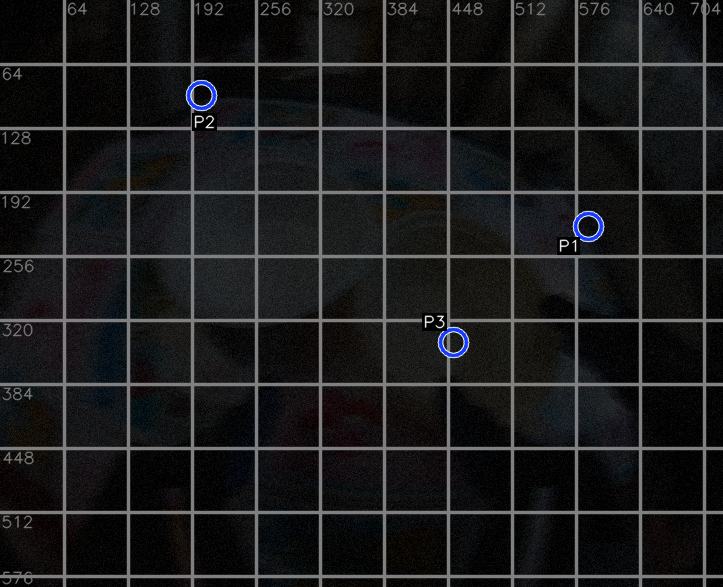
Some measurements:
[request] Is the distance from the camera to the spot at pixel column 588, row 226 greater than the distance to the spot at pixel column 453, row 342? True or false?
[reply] True.
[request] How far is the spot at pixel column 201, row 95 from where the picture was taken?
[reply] 12 inches.
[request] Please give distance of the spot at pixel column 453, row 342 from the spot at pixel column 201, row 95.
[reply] 20 inches.
